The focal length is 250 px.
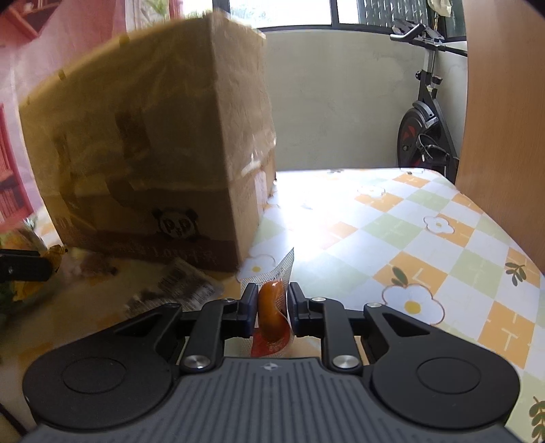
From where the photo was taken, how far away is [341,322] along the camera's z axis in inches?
2.94

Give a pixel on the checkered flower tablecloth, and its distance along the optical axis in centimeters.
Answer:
(425, 238), 24.3 centimeters

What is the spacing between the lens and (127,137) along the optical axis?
17.3cm

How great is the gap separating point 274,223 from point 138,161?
170mm

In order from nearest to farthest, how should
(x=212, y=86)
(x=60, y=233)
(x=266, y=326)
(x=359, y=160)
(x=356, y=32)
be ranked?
(x=266, y=326) < (x=212, y=86) < (x=60, y=233) < (x=356, y=32) < (x=359, y=160)

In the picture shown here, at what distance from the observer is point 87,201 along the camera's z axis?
21.4cm

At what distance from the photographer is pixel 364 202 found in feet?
1.064

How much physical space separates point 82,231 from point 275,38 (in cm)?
157.3

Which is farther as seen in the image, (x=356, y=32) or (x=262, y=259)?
(x=356, y=32)

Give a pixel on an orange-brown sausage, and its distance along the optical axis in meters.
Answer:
[270, 315], 0.111 meters

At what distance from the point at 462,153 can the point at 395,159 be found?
4.280ft

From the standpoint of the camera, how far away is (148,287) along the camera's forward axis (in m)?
0.212

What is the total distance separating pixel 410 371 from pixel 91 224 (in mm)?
303

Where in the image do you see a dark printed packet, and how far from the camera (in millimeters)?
(184, 286), 209 millimeters

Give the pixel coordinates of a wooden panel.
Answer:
(503, 136)

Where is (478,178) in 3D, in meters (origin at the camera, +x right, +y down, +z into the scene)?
(0.360, -0.077, 0.319)

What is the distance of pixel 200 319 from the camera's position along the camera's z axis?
0.077m

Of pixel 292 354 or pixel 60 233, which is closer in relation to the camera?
pixel 292 354

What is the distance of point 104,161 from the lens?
7.35 inches

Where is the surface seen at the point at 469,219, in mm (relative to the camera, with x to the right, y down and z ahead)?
(269, -5, 263)

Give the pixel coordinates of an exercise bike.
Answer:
[425,112]

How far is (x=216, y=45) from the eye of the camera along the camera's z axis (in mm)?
135
